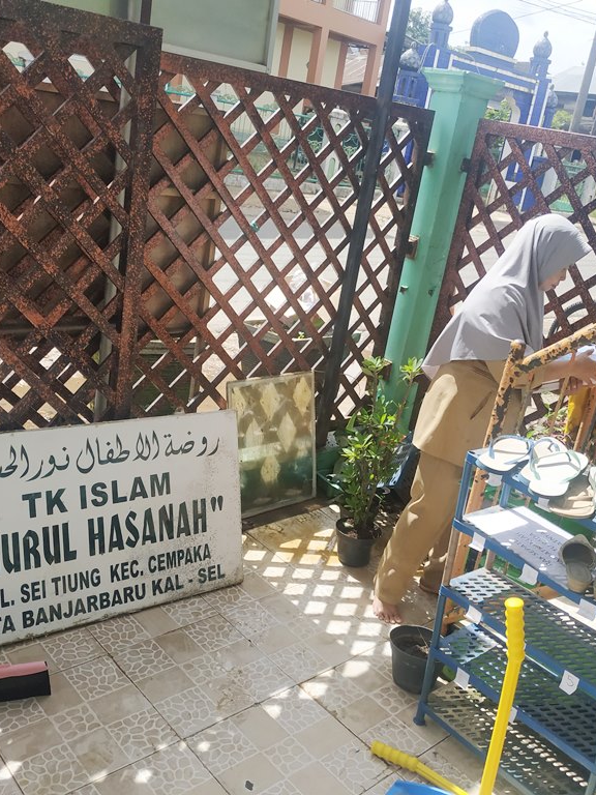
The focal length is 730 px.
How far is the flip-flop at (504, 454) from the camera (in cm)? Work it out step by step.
Edge pixels: (481, 466), (529, 439)
Actual size: about 14.3 cm
Apparent size = sqrt((529 - 481)^2 + (466 - 439)^2) = 55 px
Distance from the camera = focal length * actual size / apparent size = 730 * 14.3 / 55 = 189.8 cm
